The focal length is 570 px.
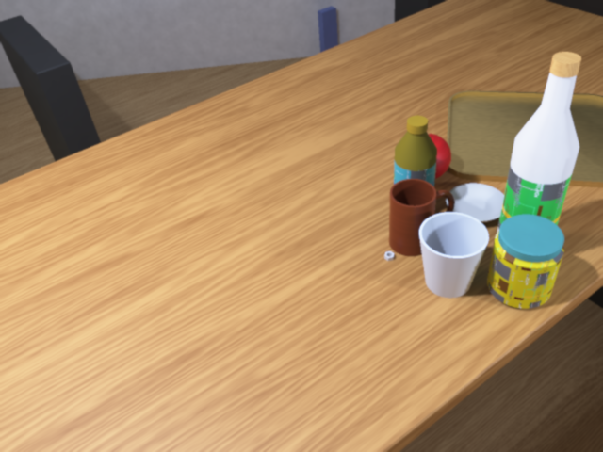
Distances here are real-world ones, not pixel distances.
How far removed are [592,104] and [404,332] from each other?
680 mm

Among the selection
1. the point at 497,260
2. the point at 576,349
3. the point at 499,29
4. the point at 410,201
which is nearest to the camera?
the point at 497,260

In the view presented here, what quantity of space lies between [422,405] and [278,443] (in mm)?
174

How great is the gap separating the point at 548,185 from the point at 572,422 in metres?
1.11

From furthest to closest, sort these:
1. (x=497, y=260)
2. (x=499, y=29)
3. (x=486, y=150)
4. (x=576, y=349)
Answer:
1. (x=576, y=349)
2. (x=499, y=29)
3. (x=486, y=150)
4. (x=497, y=260)

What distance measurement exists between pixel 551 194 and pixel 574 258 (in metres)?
0.15

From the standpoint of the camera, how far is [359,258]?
854 mm

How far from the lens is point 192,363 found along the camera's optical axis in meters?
0.74

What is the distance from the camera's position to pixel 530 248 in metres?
0.70

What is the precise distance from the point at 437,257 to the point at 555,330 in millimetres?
1258

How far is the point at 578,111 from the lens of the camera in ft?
3.58

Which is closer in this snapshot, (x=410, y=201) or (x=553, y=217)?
(x=553, y=217)

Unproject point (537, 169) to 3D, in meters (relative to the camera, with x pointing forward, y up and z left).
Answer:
(0.703, 0.070, -0.293)

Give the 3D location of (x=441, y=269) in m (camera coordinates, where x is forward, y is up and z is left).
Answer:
(0.739, -0.057, -0.183)

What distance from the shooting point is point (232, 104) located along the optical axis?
4.063ft

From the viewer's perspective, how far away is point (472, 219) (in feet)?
2.50

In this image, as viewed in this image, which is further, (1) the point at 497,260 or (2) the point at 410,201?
(2) the point at 410,201

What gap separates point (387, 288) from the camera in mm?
804

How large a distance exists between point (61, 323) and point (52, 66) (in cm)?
126.7

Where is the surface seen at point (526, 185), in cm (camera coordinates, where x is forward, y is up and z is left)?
(72.5, 5.2, -28.8)

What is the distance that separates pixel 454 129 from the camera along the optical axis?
3.554 feet

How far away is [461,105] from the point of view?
3.754ft

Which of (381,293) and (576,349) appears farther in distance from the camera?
(576,349)
